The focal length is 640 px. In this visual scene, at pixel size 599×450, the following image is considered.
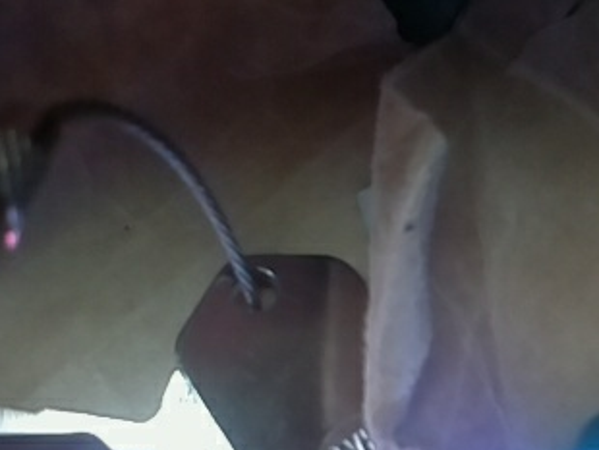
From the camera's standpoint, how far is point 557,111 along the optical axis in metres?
0.083

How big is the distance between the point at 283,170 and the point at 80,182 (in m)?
0.025

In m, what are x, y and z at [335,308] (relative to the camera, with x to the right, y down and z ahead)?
(0.004, 0.010, 0.074)

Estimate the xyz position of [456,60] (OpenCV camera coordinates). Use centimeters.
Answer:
(2.1, -2.2, 8.7)

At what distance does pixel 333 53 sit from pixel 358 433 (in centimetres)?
5.2

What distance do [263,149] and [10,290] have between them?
0.035 metres

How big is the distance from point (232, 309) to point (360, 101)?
0.112 feet

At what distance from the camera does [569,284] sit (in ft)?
0.243

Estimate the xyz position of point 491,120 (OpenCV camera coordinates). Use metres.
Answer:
(0.025, -0.014, 0.084)

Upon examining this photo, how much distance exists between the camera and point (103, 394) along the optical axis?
0.069 metres

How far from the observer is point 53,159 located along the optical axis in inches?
3.06

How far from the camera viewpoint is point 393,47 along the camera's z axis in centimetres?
9.0

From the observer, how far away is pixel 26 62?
7.4 centimetres

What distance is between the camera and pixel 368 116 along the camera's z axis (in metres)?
0.087

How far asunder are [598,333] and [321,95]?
47mm

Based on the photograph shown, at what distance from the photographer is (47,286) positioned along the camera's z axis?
75 millimetres

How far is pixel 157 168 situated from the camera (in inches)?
3.21

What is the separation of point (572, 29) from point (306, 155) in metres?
0.038
